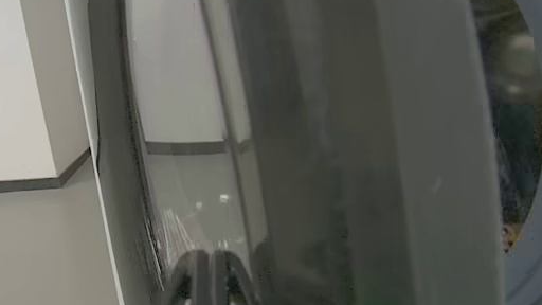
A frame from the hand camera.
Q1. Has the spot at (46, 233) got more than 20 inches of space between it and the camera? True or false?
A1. True

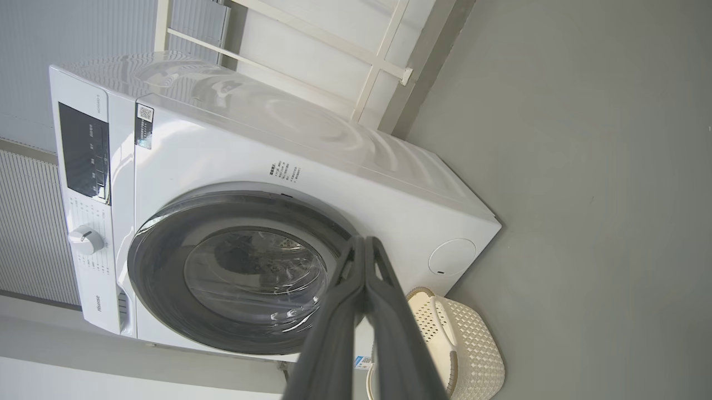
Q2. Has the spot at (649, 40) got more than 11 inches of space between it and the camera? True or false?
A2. True

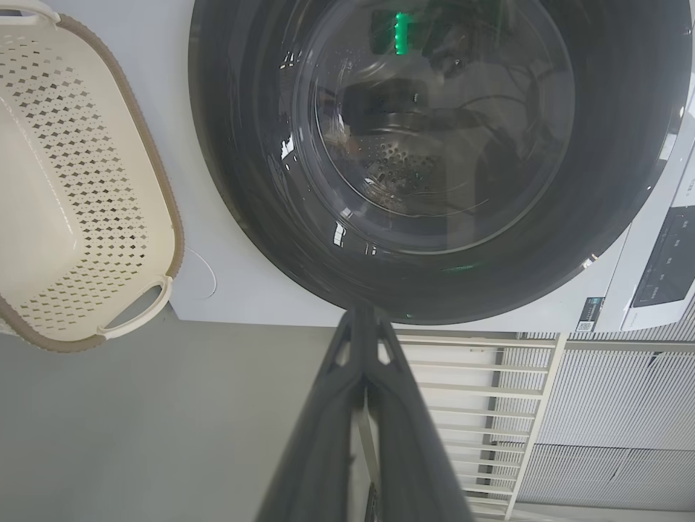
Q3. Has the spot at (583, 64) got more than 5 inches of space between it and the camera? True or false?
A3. True

